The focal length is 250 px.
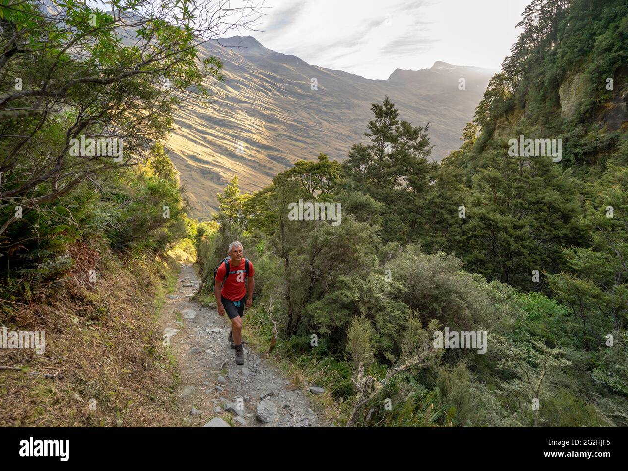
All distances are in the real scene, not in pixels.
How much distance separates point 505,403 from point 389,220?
16.5m

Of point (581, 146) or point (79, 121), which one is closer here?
point (79, 121)

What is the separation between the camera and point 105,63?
9.38ft

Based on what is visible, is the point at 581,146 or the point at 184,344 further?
the point at 581,146

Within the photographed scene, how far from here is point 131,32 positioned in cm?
308

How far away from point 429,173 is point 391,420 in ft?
75.0

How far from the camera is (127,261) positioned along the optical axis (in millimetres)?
8261

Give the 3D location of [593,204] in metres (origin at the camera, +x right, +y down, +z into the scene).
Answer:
(15.17, -1.69, 13.59)

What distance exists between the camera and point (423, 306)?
7.70 meters

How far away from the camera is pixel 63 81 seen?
8.91 feet

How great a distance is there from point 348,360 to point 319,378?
127 centimetres

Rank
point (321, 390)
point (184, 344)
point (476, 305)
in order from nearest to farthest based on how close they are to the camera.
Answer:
point (321, 390)
point (184, 344)
point (476, 305)

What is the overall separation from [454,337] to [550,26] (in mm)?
47010

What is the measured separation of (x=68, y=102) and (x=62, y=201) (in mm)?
1619

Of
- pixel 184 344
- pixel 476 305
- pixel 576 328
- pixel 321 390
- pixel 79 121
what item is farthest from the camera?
pixel 576 328

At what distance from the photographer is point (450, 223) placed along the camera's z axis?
20.5 meters

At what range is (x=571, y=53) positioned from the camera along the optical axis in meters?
23.0

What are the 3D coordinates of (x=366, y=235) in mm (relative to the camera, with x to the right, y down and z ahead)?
(1462, 10, 7035)

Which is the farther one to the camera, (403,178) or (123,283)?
(403,178)

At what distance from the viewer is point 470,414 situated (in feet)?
14.8

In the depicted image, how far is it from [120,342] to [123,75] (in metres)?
3.93

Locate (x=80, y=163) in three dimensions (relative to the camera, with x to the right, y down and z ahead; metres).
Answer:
(-2.88, -0.89, 3.11)

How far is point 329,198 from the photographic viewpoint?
2134cm
